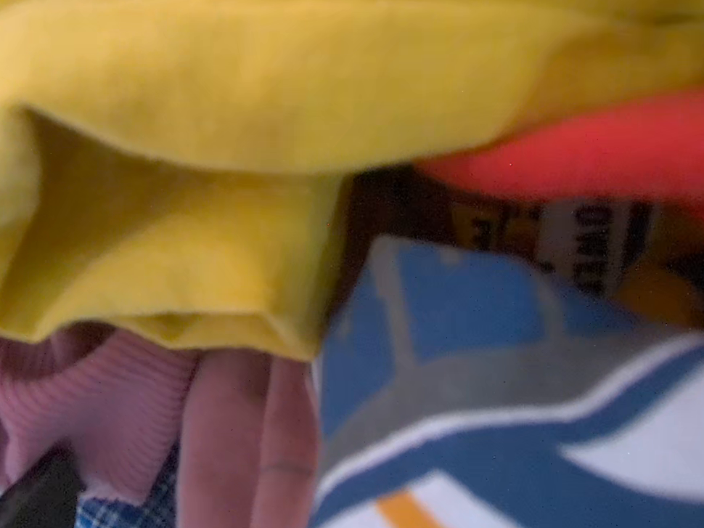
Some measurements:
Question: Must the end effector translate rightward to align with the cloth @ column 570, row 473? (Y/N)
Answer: Y

